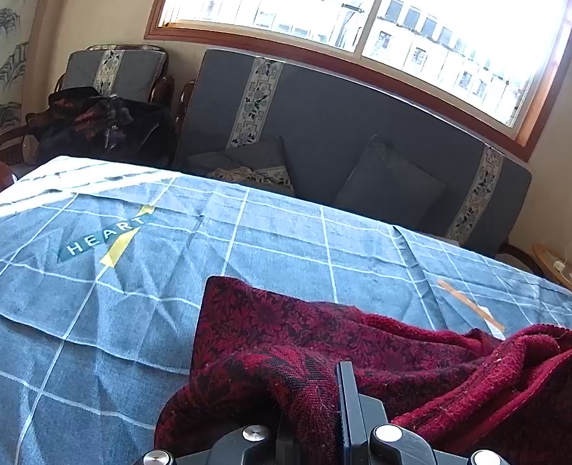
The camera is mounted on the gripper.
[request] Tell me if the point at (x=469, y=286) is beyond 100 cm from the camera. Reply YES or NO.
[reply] NO
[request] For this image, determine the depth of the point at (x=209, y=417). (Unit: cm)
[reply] 10.2 cm
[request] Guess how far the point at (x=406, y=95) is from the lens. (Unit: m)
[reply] 1.294 m
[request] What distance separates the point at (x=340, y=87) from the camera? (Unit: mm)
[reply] 1176 mm
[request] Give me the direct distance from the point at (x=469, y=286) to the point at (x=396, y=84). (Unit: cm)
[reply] 112.8 cm
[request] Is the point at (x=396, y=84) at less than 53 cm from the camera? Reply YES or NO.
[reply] NO
